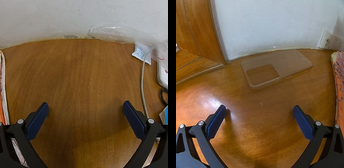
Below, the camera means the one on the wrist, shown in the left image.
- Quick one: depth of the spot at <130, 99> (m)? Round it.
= 0.13
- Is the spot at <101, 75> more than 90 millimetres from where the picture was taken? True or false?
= true
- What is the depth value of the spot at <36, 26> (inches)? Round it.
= 8
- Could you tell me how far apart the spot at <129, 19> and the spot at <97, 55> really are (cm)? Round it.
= 14
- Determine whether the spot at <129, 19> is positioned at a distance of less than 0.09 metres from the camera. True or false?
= false
